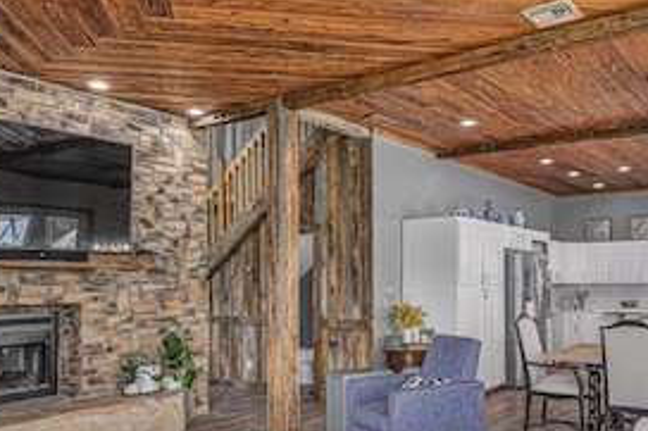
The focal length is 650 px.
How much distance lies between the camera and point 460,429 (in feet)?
13.4

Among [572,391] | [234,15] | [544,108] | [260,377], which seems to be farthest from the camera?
[260,377]

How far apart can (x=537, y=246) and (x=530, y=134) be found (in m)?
1.98

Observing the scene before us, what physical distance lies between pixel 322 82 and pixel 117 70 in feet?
4.74

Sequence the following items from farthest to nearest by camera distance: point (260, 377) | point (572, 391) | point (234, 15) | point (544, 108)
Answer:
point (260, 377) → point (544, 108) → point (572, 391) → point (234, 15)

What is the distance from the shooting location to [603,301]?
933 cm

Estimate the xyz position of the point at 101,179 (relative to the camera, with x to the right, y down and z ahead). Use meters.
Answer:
(-1.71, -0.25, 5.34)

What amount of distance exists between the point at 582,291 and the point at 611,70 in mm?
5652

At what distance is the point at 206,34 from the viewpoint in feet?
13.3

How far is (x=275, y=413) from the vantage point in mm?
5148

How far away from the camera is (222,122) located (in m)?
6.08

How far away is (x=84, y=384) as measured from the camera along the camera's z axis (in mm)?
5124

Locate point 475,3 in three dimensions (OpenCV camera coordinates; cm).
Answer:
(84, -113, 358)

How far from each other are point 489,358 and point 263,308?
2.60m

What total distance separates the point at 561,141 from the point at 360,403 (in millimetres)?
3786

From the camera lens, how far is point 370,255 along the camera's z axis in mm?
6530

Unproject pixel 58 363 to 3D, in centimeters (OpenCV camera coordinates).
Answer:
(-203, 117, 517)

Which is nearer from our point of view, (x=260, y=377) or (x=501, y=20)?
(x=501, y=20)

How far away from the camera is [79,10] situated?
149 inches

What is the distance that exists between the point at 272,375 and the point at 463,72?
273 centimetres

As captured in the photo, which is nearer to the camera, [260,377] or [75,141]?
[75,141]

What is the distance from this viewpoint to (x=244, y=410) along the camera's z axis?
20.1ft

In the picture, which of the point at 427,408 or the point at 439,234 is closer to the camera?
the point at 427,408
